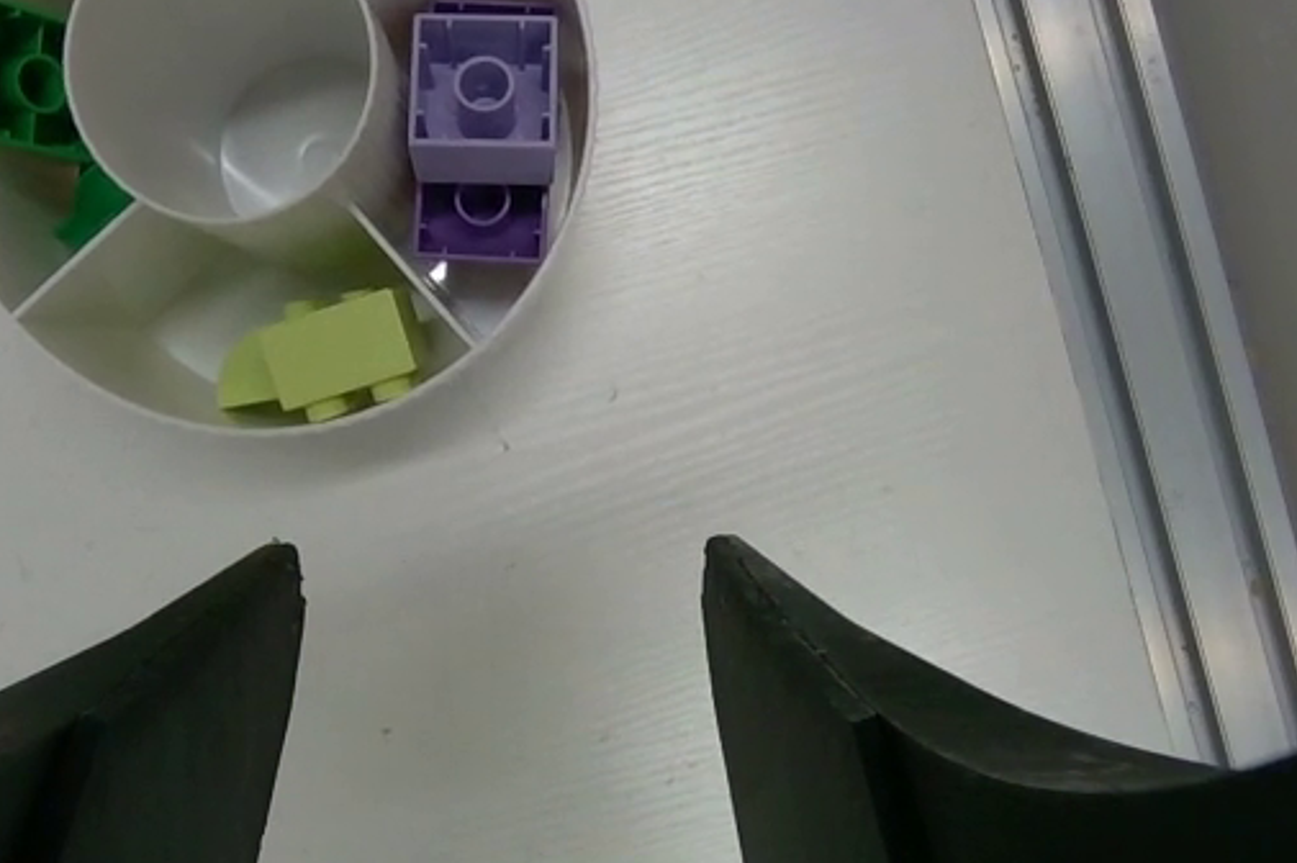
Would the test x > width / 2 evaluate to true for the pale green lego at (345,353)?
no
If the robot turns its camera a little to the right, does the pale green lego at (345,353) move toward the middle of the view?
no
